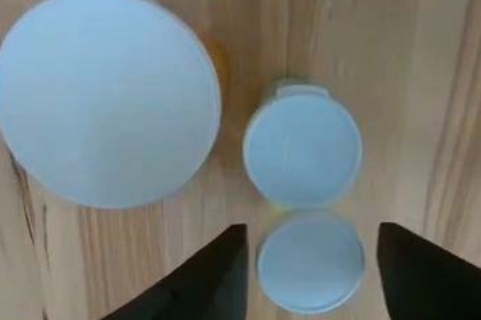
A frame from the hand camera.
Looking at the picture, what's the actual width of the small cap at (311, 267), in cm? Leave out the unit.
2.6
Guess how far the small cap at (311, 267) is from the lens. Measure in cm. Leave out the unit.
10.4
